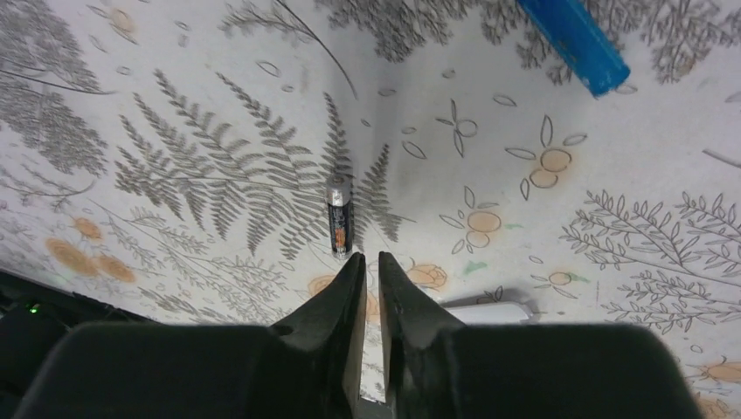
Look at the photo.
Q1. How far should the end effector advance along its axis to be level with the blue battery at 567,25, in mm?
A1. The along-axis distance from the fingertips to the blue battery at 567,25 works out to 14mm.

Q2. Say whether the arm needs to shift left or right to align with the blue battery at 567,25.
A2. From the hand's current position, the blue battery at 567,25 is to the right.

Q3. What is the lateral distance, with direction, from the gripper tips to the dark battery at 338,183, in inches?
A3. Centering the tool tip on the dark battery at 338,183 calls for a sideways translation of 0.5in to the left.

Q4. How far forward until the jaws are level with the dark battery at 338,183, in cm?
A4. Depth-wise, along the approach, the dark battery at 338,183 lies in front of the fingers by 2.9cm.

